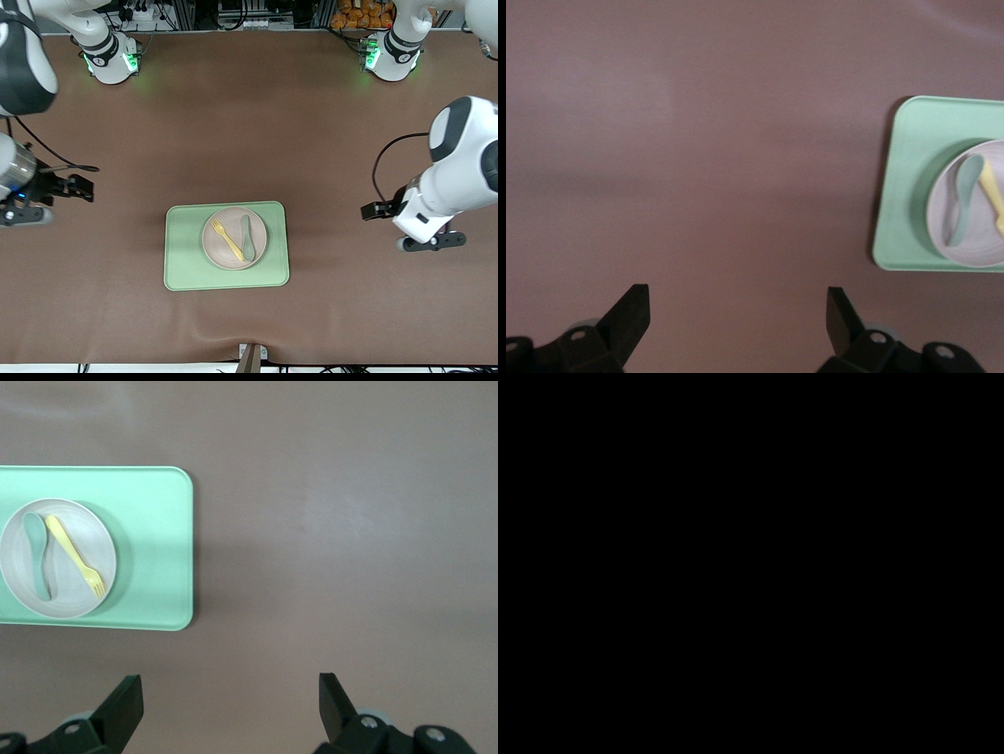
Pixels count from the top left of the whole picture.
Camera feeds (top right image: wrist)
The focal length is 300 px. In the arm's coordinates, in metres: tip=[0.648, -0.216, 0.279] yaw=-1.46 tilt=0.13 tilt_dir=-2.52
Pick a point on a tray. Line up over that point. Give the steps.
Tray: at (906, 186)
Where the gripper would land: (737, 194)
Gap right in the image ≈ 0.253 m
Gap up in the image ≈ 0.002 m
Image right, in the arm's axes = (cos(yaw), sin(yaw)) = (cos(-1.46), sin(-1.46)) = (0.111, -0.994)
Image up, in the arm's axes = (-sin(yaw), cos(yaw)) = (0.994, 0.111)
Move = gap right * image right + gap up * image up = 0.253 * (0.111, -0.994) + 0.002 * (0.994, 0.111) = (0.030, -0.251) m
Target = tip + move = (0.648, -0.216) + (0.030, -0.251) = (0.678, -0.467) m
Distance to move = sqrt(0.030^2 + (-0.251)^2) = 0.253 m
Lined up already (within 0.02 m)? 0.253 >= 0.02, so no
